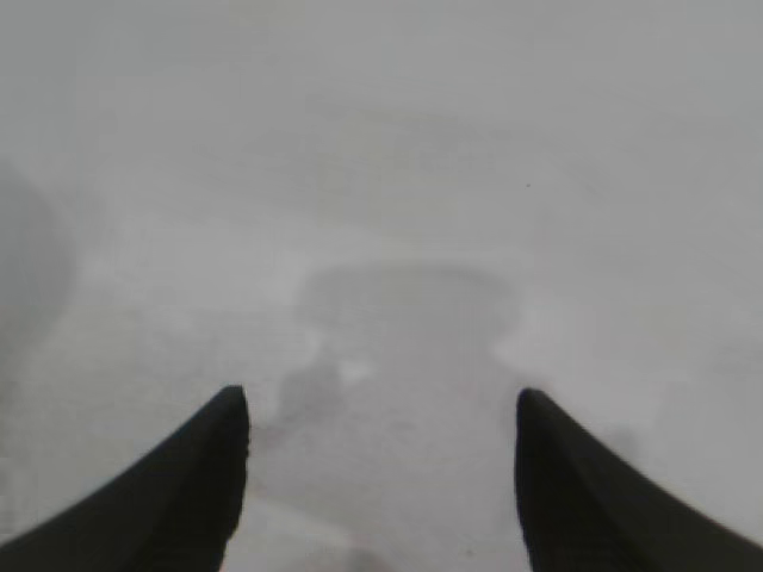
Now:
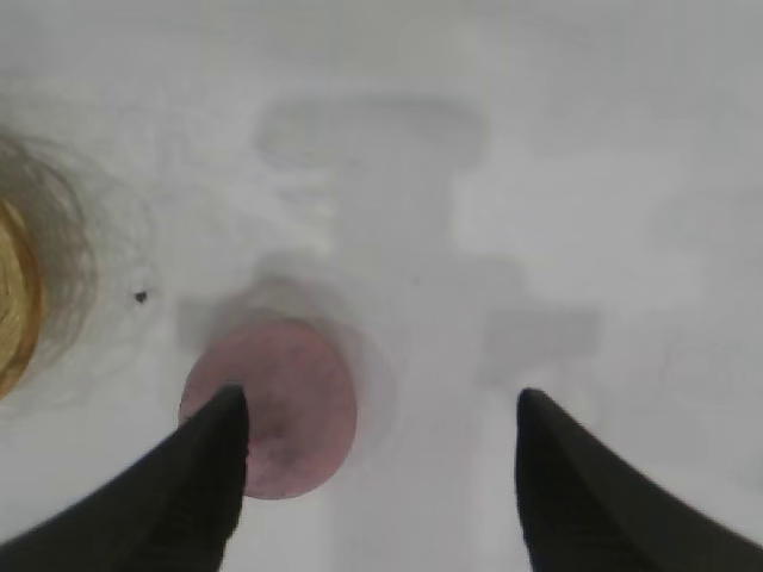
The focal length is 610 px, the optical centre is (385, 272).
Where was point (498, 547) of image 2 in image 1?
out of view
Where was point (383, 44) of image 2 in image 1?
[434, 317]
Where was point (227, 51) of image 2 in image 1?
[289, 327]
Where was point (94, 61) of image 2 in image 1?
[167, 338]
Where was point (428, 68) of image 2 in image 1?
[477, 338]
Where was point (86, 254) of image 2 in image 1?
hidden
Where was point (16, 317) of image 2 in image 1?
out of view
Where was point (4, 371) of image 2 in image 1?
out of view
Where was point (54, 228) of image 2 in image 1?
hidden
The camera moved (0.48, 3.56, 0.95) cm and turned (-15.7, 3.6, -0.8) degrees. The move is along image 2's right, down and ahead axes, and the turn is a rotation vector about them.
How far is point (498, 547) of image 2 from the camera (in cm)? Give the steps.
Same point in image 1: out of view, so can't triangulate
Depth ≈ 24.7 cm
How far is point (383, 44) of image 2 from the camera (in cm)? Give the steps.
Same point in image 1: (434, 317)
Lens distortion: small
Without the rotation = (434, 317) rotated by (15.7, -3.6, 0.8) degrees = (396, 149)
Shift in y = 149 - 44 = 105 px
Pixels from centre = 149 - 272 = -123 px
Depth = (focal length * move down - pixels from centre * move ahead) / shift = (610 * 3.56 - (-123) * 0.95) / 105 = (2171.6 - (-116.85)) / 105 = 2288.45 / 105 = 21.8 cm
